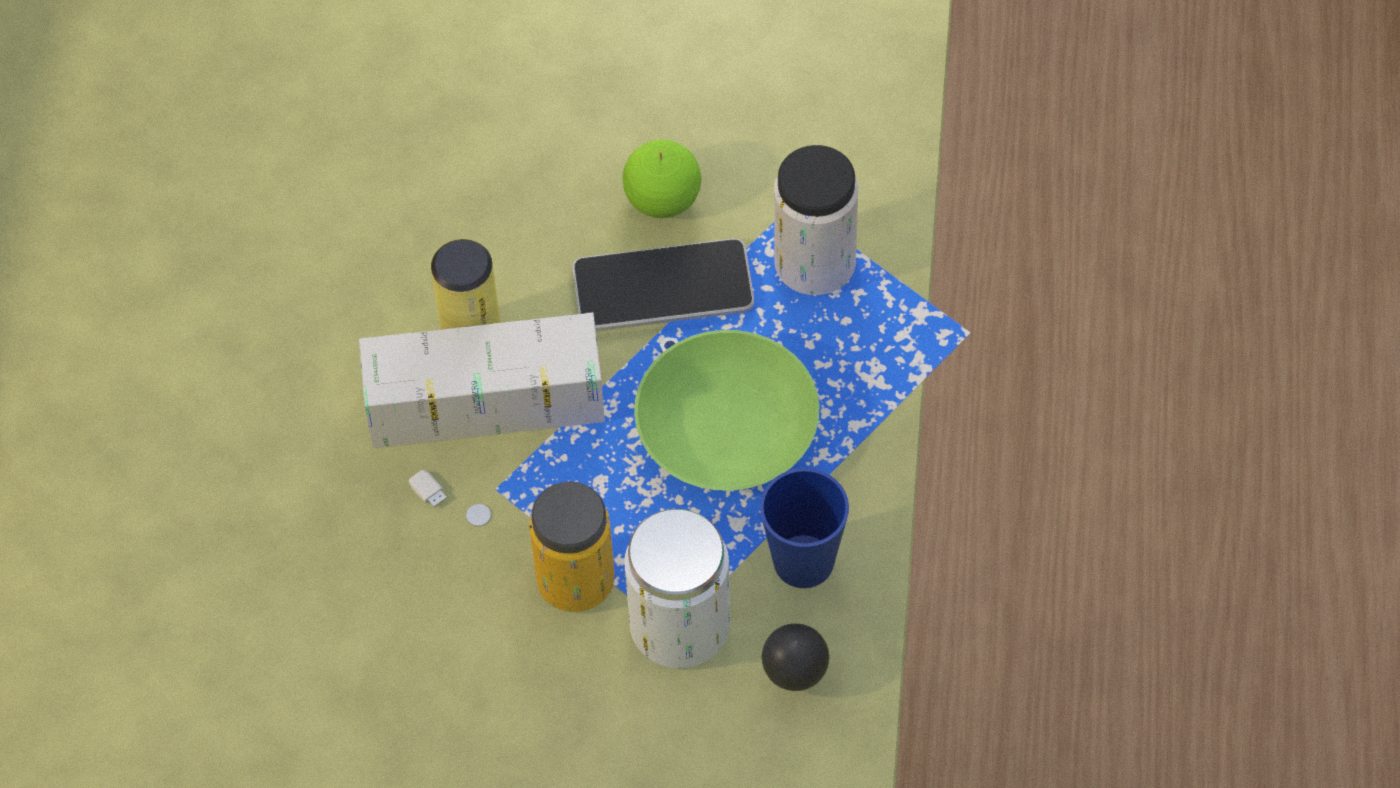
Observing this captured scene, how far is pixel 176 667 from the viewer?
3004 millimetres

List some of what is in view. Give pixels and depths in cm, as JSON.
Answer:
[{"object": "phone", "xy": [664, 284], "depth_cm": 317.5}, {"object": "bowl", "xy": [726, 410], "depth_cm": 311.3}]

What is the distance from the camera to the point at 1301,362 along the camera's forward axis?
3.996 meters

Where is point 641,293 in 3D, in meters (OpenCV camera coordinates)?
(-0.052, -0.090, 3.170)

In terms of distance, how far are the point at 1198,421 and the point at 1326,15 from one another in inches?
23.11

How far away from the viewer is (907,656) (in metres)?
3.822

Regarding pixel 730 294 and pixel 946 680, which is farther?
pixel 946 680

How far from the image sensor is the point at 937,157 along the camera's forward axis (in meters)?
3.248

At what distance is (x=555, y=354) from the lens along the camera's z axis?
306.3 centimetres

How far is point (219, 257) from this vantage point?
3209 millimetres

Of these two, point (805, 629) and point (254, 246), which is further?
point (254, 246)

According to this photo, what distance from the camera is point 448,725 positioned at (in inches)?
117.01

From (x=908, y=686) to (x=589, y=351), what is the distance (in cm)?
87.9

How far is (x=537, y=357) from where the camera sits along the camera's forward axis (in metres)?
3.062

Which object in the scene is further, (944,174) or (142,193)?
(944,174)

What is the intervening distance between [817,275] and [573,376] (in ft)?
0.811

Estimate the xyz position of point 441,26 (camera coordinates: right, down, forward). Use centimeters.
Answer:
(-24.3, -34.5, 333.3)

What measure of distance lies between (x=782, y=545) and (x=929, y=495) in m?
0.987
